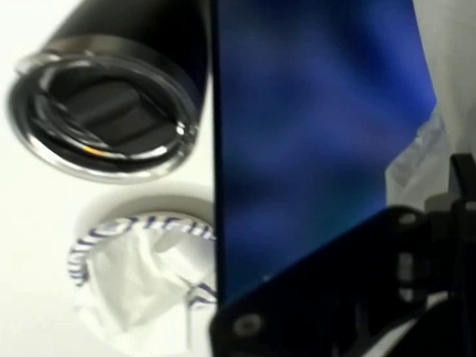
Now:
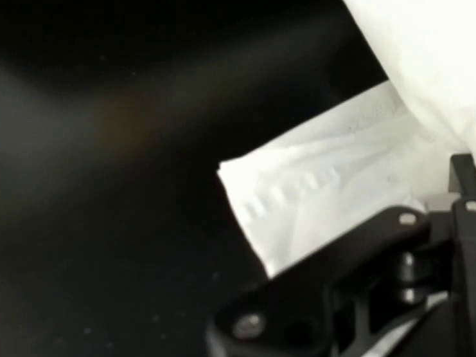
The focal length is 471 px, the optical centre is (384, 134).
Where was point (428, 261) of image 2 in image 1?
on the gripper
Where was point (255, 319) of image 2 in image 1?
on the gripper
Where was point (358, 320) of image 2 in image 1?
on the gripper
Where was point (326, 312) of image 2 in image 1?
on the gripper
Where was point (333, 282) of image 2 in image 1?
on the gripper
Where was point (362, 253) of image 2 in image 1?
on the gripper
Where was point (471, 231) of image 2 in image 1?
on the gripper
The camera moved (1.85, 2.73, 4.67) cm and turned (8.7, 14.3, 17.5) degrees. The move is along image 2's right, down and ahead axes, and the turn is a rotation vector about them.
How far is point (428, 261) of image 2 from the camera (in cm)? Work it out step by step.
Same point in image 1: it moves with the camera, so can't triangulate
Depth ≈ 12.3 cm
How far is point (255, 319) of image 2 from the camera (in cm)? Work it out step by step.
Same point in image 1: it moves with the camera, so can't triangulate
Depth ≈ 8.7 cm
